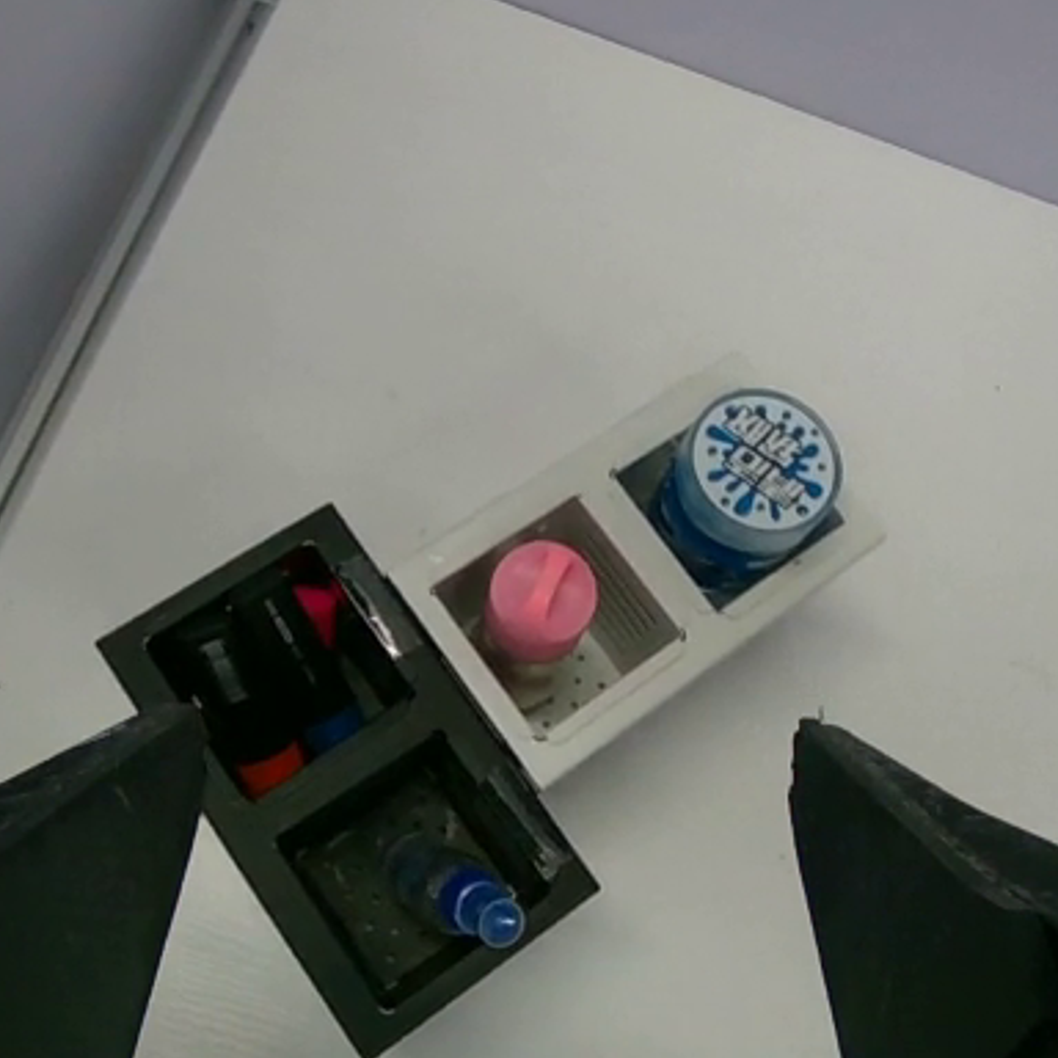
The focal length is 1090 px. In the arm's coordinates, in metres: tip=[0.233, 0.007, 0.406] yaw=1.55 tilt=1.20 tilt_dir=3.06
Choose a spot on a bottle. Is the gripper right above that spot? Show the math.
Bottle: at (444, 888)
Where the gripper would land: (404, 891)
Error right in the image: about 0.014 m
Error up in the image: about -0.003 m
Image right, in the arm's axes = (cos(yaw), sin(yaw)) = (cos(1.55), sin(1.55)) = (0.021, 1.000)
Image up, in the arm's axes = (-sin(yaw), cos(yaw)) = (-1.000, 0.021)
Move = error right * image right + error up * image up = 0.014 * (0.021, 1.000) + (-0.003) * (-1.000, 0.021) = (0.003, 0.014) m
Target = tip + move = (0.233, 0.007) + (0.003, 0.014) = (0.236, 0.021) m
Distance to move = sqrt(0.003^2 + 0.014^2) = 0.014 m
Lined up (within 0.02 m)? 0.014 < 0.02, so yes
